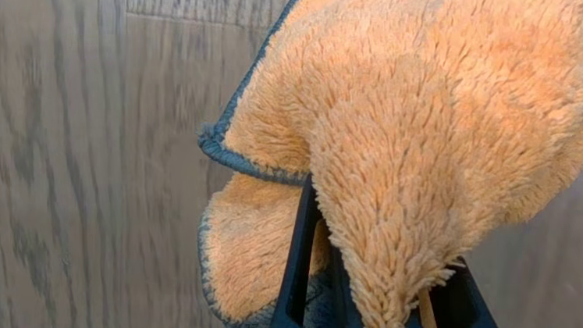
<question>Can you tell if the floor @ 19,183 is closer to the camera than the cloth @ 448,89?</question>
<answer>Nope</answer>
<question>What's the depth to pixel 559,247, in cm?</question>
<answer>28.2 centimetres</answer>
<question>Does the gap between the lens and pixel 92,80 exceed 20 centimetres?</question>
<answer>Yep</answer>
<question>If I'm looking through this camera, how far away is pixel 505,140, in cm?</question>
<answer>8.5 centimetres</answer>
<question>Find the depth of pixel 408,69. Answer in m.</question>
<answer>0.089 metres</answer>
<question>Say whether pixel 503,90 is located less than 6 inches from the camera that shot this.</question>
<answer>Yep</answer>
